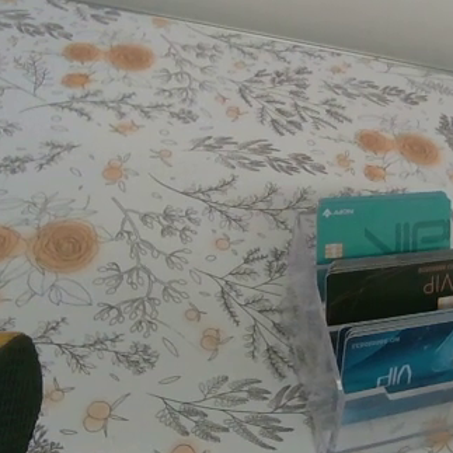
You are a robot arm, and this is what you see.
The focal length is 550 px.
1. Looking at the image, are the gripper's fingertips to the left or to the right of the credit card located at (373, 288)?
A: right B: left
B
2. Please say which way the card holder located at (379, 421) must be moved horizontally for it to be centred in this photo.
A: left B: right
A
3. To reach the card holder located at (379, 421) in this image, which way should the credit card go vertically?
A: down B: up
A
